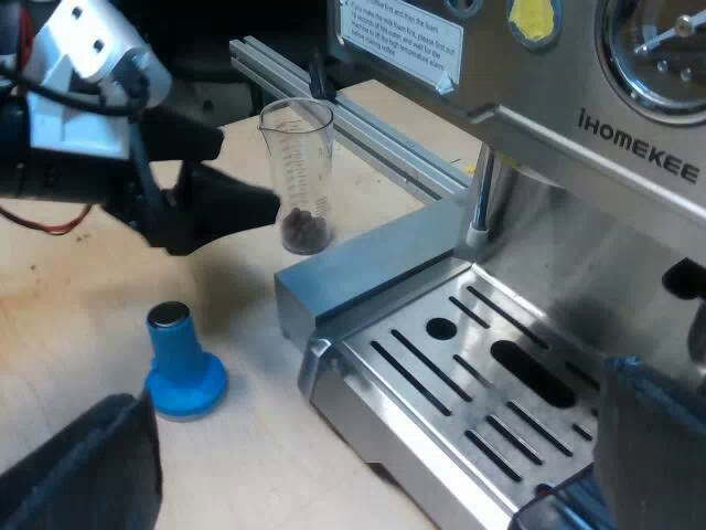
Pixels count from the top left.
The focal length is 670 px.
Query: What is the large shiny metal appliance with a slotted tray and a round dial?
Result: It is an espresso machine.
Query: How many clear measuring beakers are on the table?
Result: Just one
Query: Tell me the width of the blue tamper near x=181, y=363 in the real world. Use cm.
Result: About 4.3 cm.
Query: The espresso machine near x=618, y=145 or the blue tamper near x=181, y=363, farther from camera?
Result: The blue tamper sits farther back.
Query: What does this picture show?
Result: A robot gripper reaches over a pale wooden work surface holding a steel appliance, a blue object with a round base and a clear container with dark contents.
